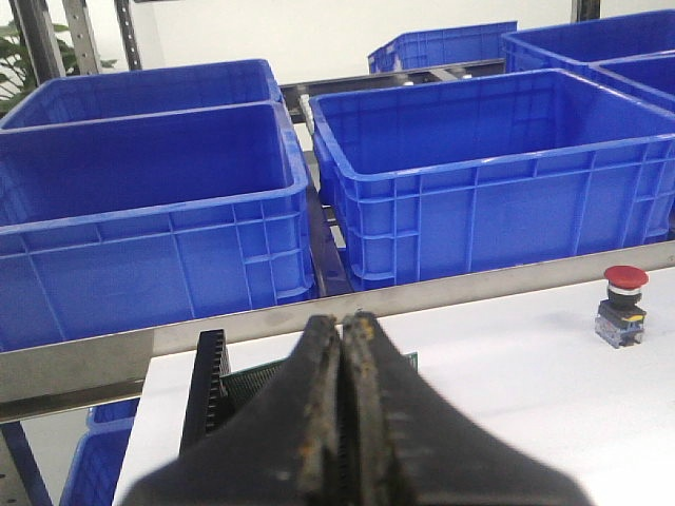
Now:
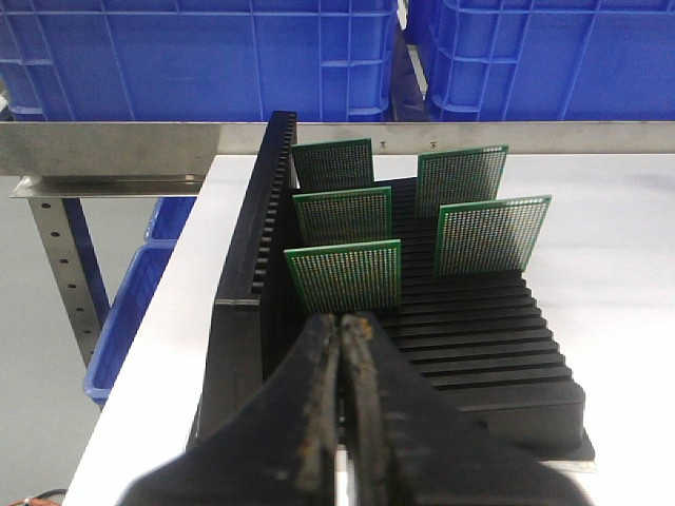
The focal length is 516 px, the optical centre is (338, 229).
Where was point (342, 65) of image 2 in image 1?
[263, 260]
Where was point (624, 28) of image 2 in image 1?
[503, 194]
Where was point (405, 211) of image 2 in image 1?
hidden
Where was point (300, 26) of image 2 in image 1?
[219, 235]
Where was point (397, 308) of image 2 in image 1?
out of view
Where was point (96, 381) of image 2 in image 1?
out of view
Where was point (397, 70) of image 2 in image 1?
[318, 241]
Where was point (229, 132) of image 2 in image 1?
[162, 334]
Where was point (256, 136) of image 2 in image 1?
[190, 334]
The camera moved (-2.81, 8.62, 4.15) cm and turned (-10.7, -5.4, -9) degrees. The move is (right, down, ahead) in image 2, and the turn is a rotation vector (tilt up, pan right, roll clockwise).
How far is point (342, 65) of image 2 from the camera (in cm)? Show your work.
Same point in image 1: (263, 260)
Lens distortion: small
Without the rotation = (263, 260) rotated by (10.7, 5.4, 9) degrees = (315, 155)
Disparity in y = 155 - 65 = 90 px
Pixels from centre = 155 - 229 = -74 px
Depth = (focal length * move down - pixels from centre * move ahead) / disparity = (516 * 8.62 - (-74) * 4.15) / 90 = (4447.92 - (-307.1)) / 90 = 4755.02 / 90 = 52.8 cm
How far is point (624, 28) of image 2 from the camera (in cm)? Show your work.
Same point in image 1: (503, 194)
Lens distortion: small
Without the rotation = (503, 194) rotated by (10.7, 5.4, 9) degrees = (575, 124)
Disparity in y = 124 - 28 = 96 px
Pixels from centre = 124 - 229 = -105 px
Depth = (focal length * move down - pixels from centre * move ahead) / disparity = (516 * 8.62 - (-105) * 4.15) / 96 = (4447.92 - (-435.75)) / 96 = 4883.67 / 96 = 50.9 cm
